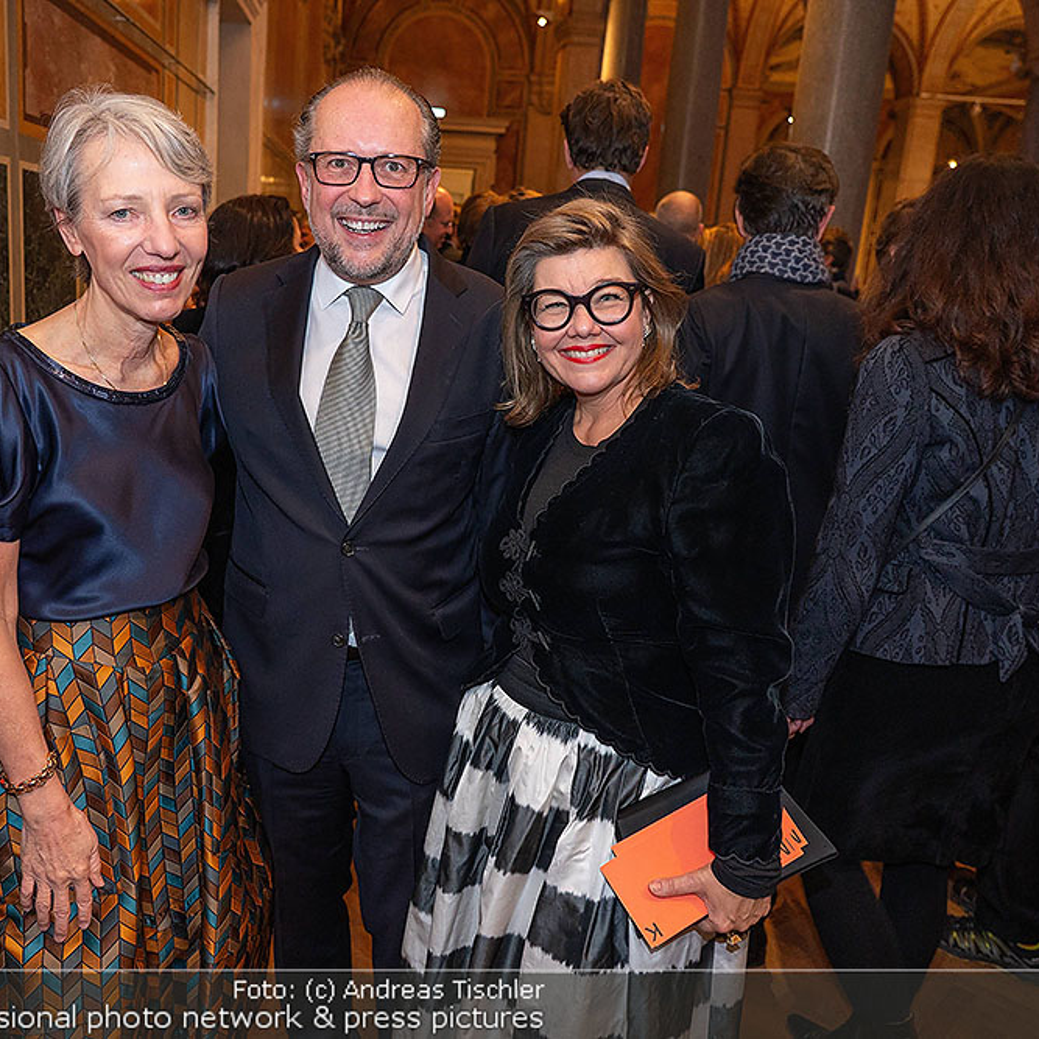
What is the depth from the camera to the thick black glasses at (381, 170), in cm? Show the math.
Edges: (307, 162), (434, 168)
True span parallel to the image plane ~ 16.2 cm
Span in pixels = sqrt((434 - 307)**2 + (168 - 162)**2) = 127 px
Focal length ~ 1040 px
Distance = focal length * true span / span in pixels = 1040 * 16.2 / 127 = 132.7 cm
